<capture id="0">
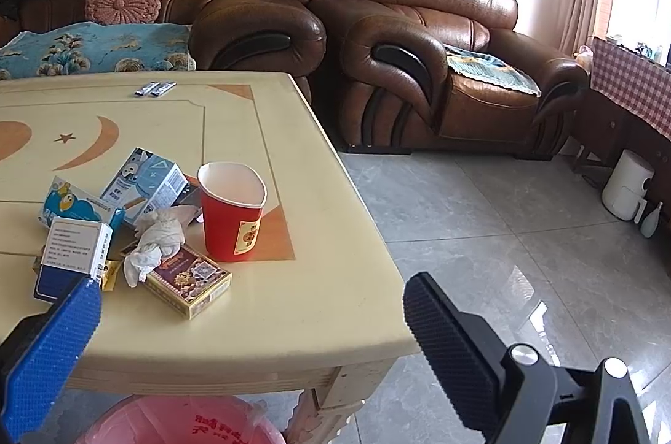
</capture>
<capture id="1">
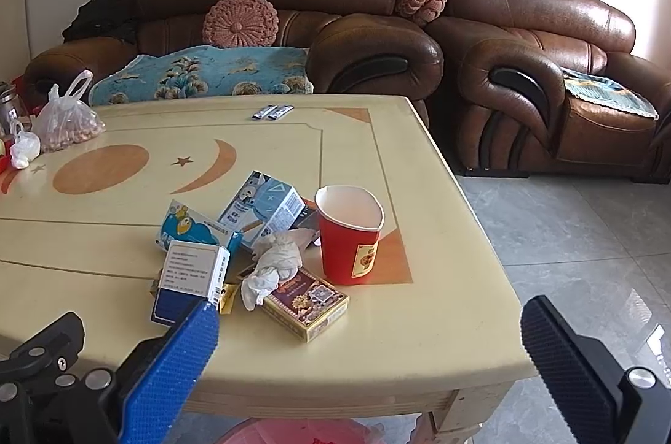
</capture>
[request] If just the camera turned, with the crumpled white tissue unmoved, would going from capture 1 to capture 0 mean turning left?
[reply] No.
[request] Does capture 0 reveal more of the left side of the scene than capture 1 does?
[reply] No.
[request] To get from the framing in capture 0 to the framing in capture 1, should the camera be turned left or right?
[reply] Left.
